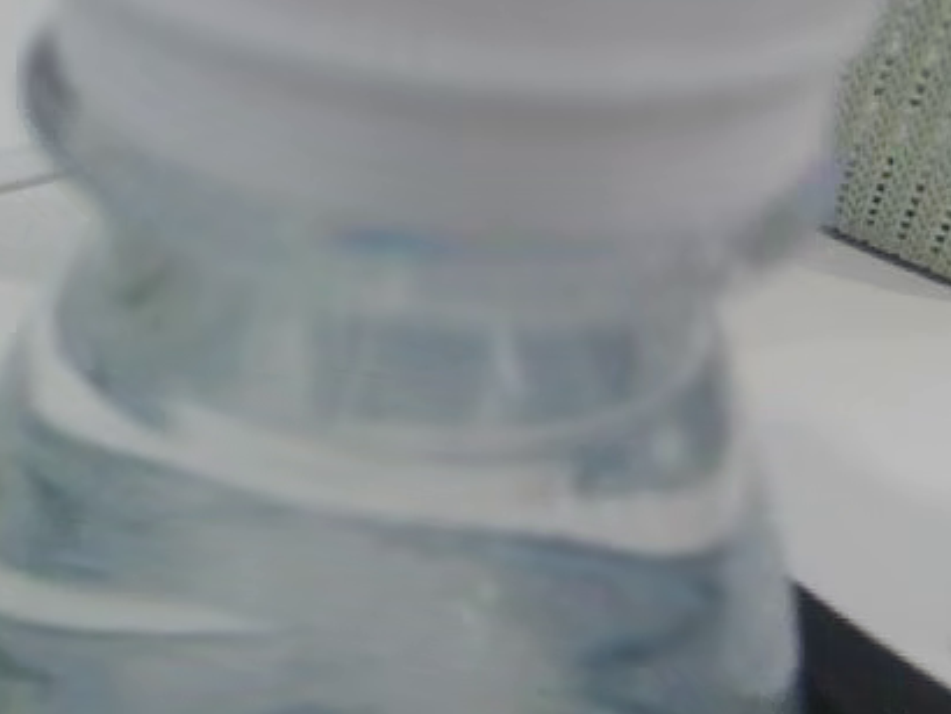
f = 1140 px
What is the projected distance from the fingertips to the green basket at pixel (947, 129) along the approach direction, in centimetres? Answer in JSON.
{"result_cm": 23.5}

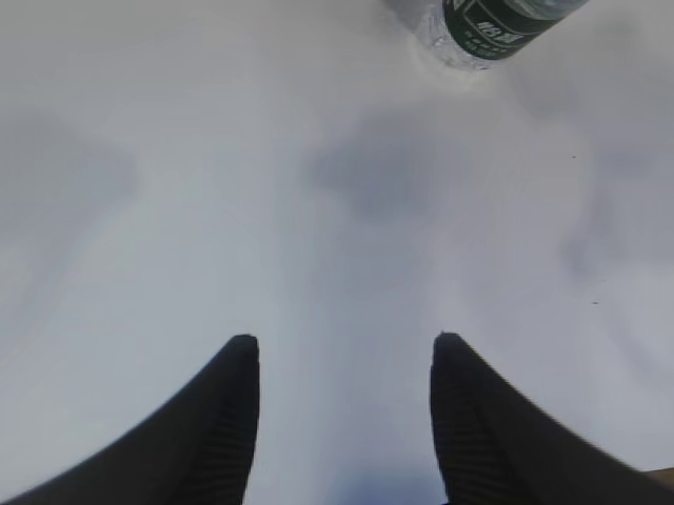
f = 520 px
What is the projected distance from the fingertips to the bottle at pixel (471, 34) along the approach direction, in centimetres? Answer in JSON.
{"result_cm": 20.9}

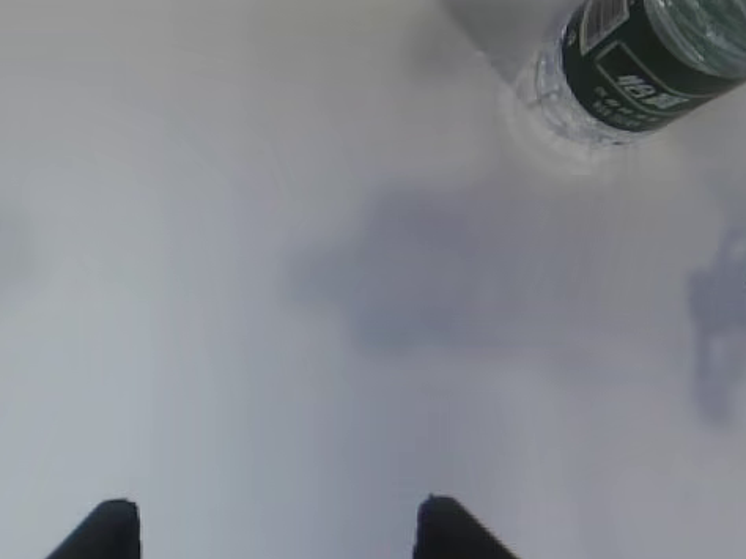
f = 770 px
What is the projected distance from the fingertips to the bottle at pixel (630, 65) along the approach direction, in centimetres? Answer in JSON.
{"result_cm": 18.4}

